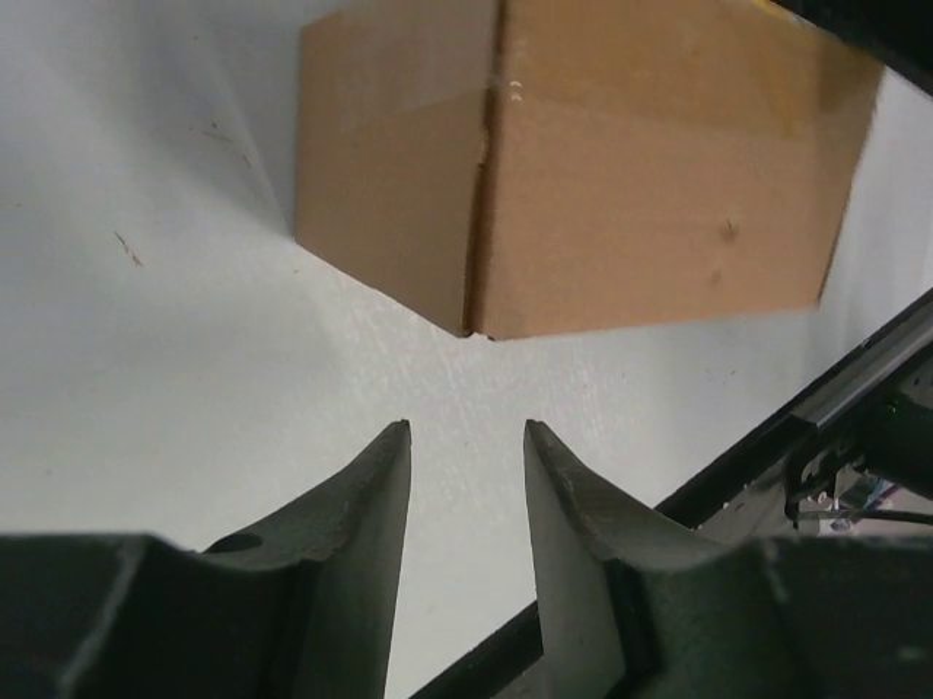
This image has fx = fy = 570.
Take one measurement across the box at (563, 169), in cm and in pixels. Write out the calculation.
Physical span ≈ 14.7 cm
Opposite edges: (298, 169), (855, 169)
Apparent span = 855 - 298 = 557 px
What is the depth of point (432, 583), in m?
0.256
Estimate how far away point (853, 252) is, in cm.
35.6
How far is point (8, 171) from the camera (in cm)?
13.4
